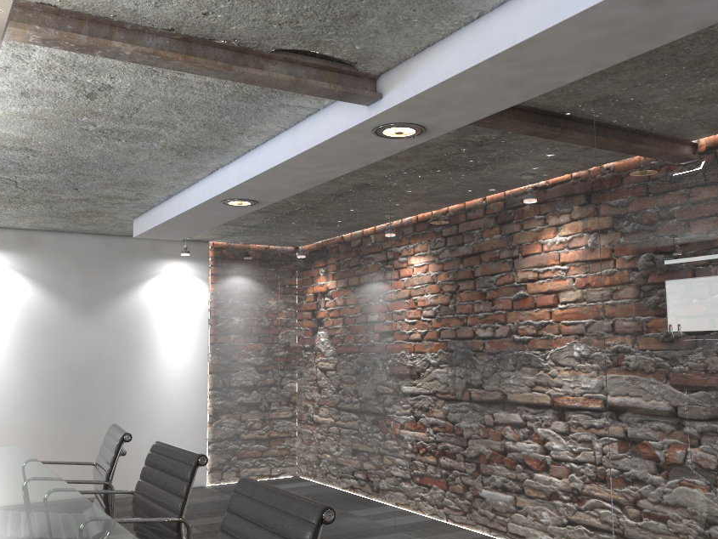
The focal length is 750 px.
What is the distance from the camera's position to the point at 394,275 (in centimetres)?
419

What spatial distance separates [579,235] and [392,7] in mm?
1341

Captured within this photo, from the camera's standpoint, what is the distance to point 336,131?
9.74 ft

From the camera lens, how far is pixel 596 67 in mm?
2283

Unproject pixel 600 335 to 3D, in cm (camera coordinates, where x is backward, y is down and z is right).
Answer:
(-294, 26, 94)

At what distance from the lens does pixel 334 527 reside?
4.64 meters

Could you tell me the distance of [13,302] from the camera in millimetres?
5917

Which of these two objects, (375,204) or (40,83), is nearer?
(40,83)

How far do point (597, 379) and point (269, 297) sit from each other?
10.2ft

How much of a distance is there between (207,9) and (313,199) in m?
2.78

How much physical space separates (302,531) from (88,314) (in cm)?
504

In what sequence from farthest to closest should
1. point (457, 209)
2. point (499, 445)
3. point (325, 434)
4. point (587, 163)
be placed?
point (325, 434) > point (457, 209) > point (499, 445) > point (587, 163)

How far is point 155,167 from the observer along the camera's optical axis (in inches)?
159

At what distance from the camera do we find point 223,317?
640 centimetres

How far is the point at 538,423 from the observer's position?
3201mm

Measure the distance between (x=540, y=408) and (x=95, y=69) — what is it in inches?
86.5

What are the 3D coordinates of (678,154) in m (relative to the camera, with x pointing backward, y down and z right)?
(-2.67, -0.41, 1.13)

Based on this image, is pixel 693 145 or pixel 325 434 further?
pixel 325 434

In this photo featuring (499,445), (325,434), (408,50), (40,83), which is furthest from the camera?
(325,434)

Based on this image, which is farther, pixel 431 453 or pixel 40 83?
pixel 431 453

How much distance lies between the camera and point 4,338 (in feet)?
19.2

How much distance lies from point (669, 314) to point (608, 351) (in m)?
0.31

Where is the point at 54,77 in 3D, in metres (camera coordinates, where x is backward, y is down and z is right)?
(-2.70, -0.69, -1.09)
